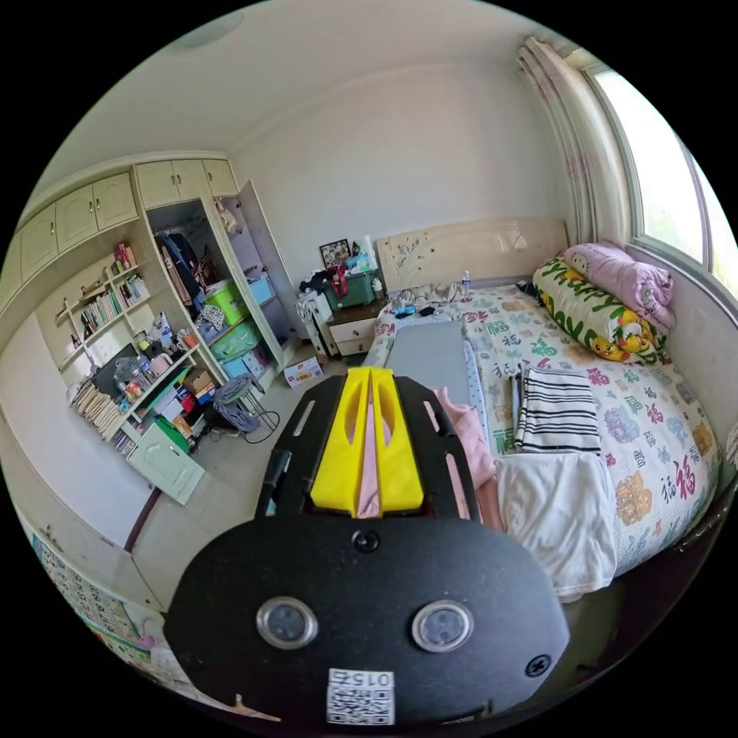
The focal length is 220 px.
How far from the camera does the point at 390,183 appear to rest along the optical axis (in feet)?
6.05

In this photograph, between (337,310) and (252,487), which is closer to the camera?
(252,487)

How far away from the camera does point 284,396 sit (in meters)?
2.48

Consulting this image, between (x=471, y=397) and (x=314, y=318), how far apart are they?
2.01 meters

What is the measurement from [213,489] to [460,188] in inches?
156.52

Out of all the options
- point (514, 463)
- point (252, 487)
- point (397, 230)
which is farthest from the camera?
point (397, 230)

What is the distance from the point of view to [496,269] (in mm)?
2087

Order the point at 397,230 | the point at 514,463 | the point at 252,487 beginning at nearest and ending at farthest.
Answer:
1. the point at 514,463
2. the point at 252,487
3. the point at 397,230

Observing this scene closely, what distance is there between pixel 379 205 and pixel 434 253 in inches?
32.94

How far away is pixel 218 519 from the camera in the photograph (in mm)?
1349

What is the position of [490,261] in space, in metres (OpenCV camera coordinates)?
(1.318, -1.289, 2.068)

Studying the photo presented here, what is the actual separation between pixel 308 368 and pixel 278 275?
1.46 m

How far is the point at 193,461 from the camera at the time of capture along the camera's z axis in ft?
5.65

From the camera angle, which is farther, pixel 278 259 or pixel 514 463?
pixel 278 259

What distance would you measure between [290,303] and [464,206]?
8.625 feet

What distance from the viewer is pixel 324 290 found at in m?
2.41

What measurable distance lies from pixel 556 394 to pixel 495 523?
64.5 centimetres

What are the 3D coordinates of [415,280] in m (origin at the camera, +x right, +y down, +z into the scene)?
(0.488, -1.110, 2.369)

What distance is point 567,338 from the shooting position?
1.13 meters

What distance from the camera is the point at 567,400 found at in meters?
0.73

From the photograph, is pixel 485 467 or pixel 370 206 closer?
pixel 485 467

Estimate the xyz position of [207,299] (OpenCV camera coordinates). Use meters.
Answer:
(-1.941, -0.894, 2.034)

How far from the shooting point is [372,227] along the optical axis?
220.2 cm
